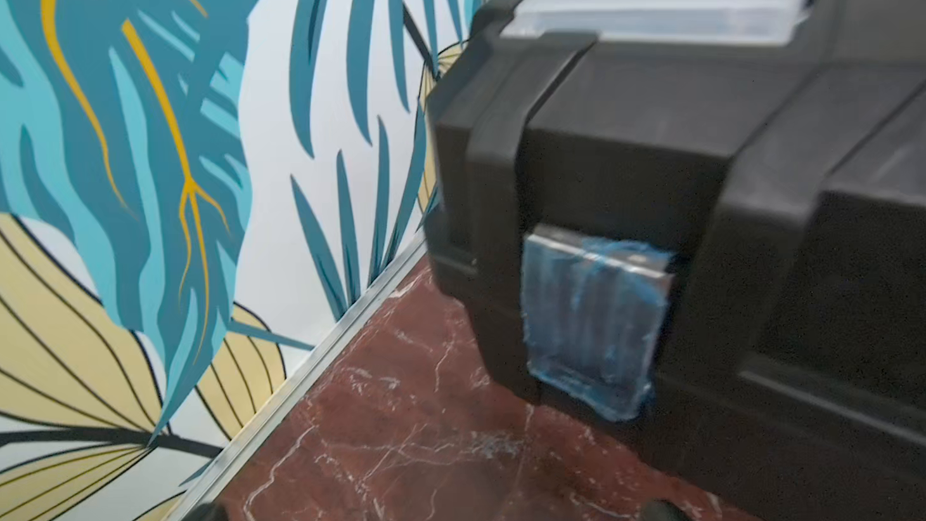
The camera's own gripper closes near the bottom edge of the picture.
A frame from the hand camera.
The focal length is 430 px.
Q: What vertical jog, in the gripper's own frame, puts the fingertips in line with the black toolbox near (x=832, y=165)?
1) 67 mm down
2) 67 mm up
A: 2) 67 mm up
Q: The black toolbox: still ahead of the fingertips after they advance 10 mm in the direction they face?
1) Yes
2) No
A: 1) Yes
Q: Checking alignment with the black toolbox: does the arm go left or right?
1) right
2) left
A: 1) right
